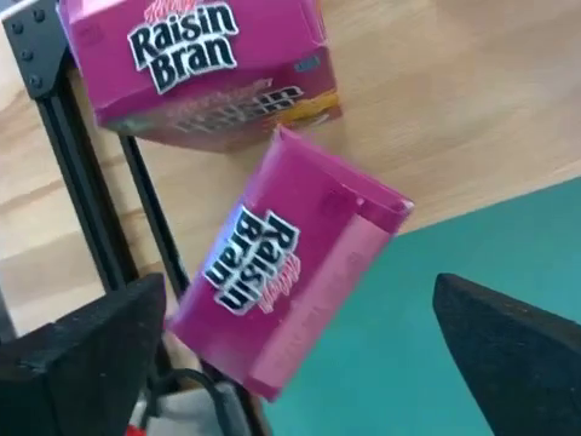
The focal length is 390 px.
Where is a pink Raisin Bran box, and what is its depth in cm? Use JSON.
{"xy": [205, 72], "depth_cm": 10.7}
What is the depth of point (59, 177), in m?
0.32
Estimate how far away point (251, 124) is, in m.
0.17
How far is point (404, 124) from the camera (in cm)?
21.3
